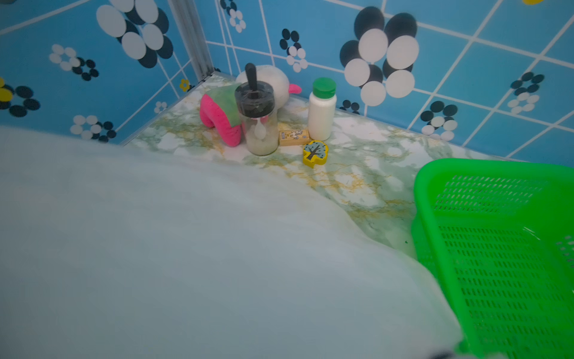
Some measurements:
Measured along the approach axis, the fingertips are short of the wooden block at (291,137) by 33.2 cm.
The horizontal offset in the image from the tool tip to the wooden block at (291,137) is 1.4 cm to the left.
